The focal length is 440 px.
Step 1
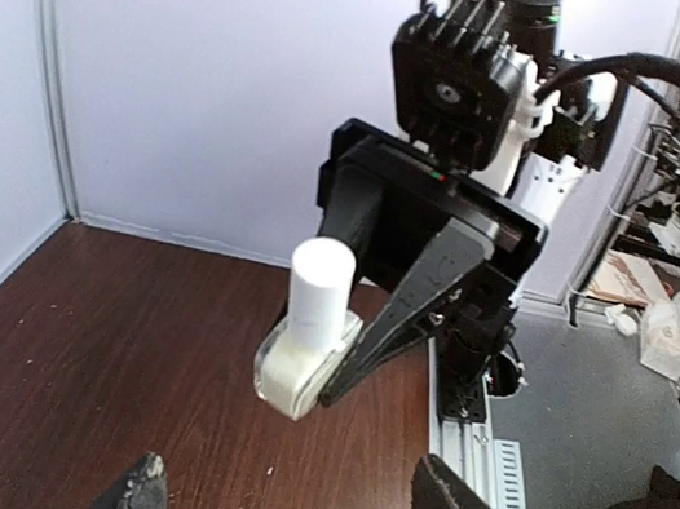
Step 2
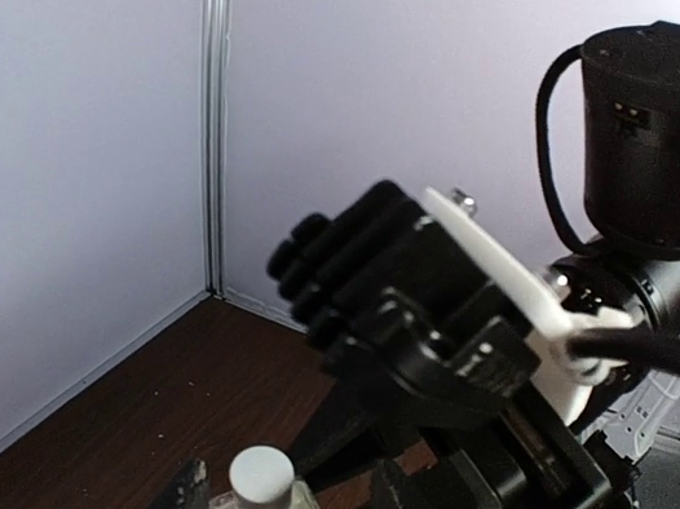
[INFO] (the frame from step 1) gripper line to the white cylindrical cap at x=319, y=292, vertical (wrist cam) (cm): 3 up
